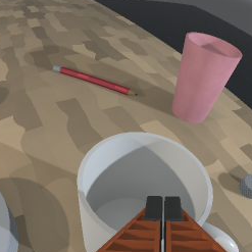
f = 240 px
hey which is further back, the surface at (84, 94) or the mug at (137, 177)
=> The surface at (84, 94).
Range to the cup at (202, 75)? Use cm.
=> 25.9 centimeters.
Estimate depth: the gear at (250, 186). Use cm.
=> 22.3 centimeters.
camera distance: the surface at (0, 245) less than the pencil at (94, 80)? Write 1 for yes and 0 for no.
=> 1
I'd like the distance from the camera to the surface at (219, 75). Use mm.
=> 256 millimeters.
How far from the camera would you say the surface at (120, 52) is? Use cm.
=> 45.4 centimeters.
